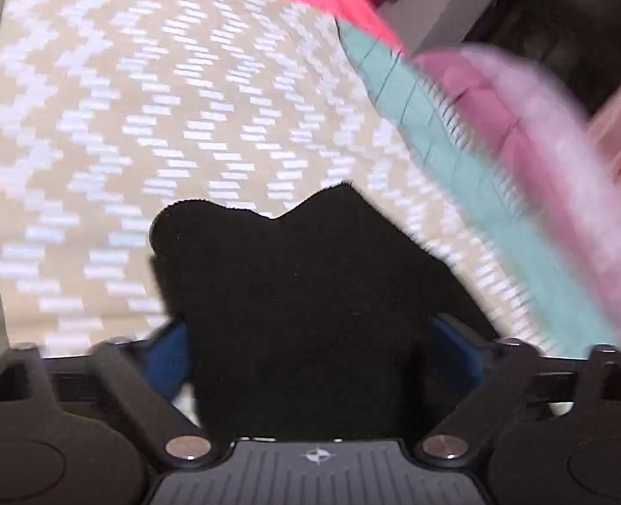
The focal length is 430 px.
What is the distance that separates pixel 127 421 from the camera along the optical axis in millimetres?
68

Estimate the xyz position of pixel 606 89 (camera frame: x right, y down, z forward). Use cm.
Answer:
(103.0, -54.5, 121.7)

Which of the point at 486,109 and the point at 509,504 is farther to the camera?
the point at 486,109

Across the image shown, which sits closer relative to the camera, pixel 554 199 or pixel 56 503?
pixel 56 503

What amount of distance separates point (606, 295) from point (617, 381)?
2.170 ft

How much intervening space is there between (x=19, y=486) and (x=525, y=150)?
2.451ft

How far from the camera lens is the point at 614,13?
1144mm

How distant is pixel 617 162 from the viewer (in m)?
1.104

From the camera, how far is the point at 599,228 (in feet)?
1.962

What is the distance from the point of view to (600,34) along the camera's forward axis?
1203mm

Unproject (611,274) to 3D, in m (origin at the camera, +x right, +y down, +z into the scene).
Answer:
(0.474, 0.044, 0.586)

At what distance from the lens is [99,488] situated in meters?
0.048

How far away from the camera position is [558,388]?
0.262ft

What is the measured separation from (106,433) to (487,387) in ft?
0.218

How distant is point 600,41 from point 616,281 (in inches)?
45.12

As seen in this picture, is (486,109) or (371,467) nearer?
(371,467)

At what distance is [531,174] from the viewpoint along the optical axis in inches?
25.60
